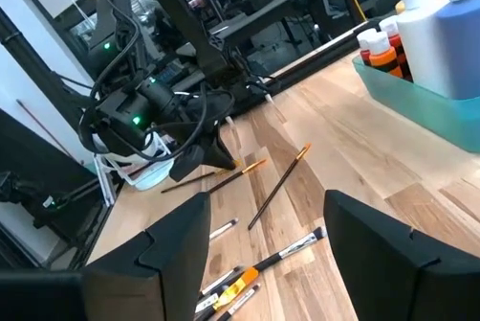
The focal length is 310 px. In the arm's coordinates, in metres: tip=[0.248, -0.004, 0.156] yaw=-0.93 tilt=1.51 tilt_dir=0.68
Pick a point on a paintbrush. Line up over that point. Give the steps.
Paintbrush: pixel (306, 149)
Going straight down, the gripper lands: below the picture
Offset right in the picture ≈ 0.006 m
Offset up in the picture ≈ 0.337 m
Picture right, in the arm's axes = (cos(yaw), sin(yaw)) = (cos(-0.93), sin(-0.93)) = (0.598, -0.802)
Picture up, in the arm's axes = (-sin(yaw), cos(yaw)) = (0.802, 0.598)
Move = offset right · picture right + offset up · picture up = 0.006 · (0.598, -0.802) + 0.337 · (0.802, 0.598) = (0.274, 0.197) m
Goal = tip + move = (0.248, -0.004) + (0.274, 0.197) = (0.522, 0.193) m
Distance to move = √(0.274² + 0.197²) = 0.337 m
Lined up before the move (within 0.02 m)? 0.337 ≥ 0.02, so no
